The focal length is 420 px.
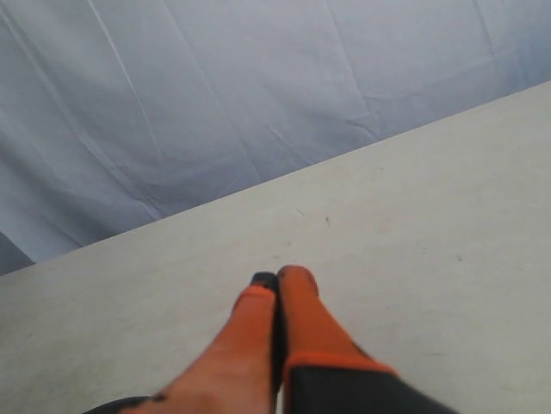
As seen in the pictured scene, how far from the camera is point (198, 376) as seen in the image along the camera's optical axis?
0.068 m

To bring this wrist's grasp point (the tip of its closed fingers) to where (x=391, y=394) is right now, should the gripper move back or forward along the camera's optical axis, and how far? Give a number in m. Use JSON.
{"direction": "back", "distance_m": 0.056}

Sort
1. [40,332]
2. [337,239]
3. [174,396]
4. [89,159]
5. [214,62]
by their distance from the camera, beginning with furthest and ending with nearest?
[89,159]
[214,62]
[40,332]
[337,239]
[174,396]

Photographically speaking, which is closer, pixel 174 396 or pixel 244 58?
pixel 174 396

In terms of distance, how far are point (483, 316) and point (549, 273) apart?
65mm

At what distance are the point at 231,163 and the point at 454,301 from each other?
570 millimetres

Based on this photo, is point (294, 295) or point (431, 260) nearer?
point (294, 295)

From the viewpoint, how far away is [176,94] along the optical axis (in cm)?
78.4

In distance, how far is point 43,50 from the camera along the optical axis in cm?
75.5

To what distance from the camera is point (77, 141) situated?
838 millimetres

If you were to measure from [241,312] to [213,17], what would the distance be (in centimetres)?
70.4

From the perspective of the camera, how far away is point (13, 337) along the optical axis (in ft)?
2.073

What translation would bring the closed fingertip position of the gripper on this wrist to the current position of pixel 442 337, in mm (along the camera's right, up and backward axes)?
(131, -83, -211)

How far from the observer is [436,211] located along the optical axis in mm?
464

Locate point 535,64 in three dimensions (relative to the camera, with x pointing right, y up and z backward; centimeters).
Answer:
(43.4, 20.6, -71.1)

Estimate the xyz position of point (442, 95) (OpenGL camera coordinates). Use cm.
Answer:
(29.6, 16.4, -75.4)

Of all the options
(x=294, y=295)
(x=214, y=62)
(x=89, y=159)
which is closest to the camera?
(x=294, y=295)

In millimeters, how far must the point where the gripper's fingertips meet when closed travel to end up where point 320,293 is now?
322

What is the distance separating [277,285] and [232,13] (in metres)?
0.684

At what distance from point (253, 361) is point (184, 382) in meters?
0.012

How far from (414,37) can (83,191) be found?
709 millimetres

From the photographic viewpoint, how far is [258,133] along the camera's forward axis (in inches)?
32.15

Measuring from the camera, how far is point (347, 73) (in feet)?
2.454

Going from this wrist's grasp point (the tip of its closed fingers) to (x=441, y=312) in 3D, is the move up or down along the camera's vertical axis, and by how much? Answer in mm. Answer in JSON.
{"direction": "down", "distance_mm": 70}

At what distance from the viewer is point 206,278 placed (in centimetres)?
54.5

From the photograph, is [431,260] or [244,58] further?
[244,58]

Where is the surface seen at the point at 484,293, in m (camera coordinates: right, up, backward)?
(0.171, -0.086, -0.350)
